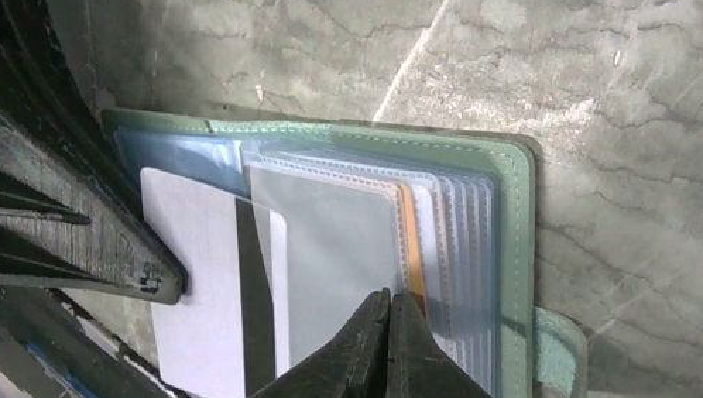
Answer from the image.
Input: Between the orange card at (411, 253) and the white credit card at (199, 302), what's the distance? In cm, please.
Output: About 8.8 cm, straight-line.
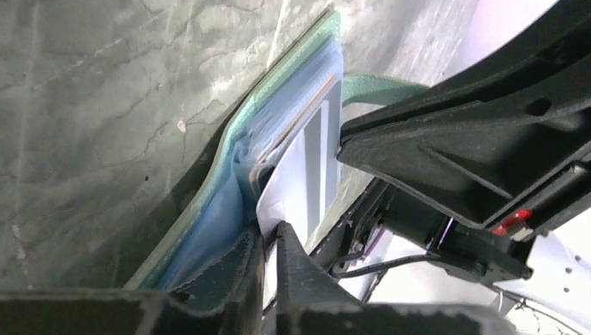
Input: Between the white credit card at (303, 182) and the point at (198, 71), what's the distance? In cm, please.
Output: About 6.6 cm, straight-line.
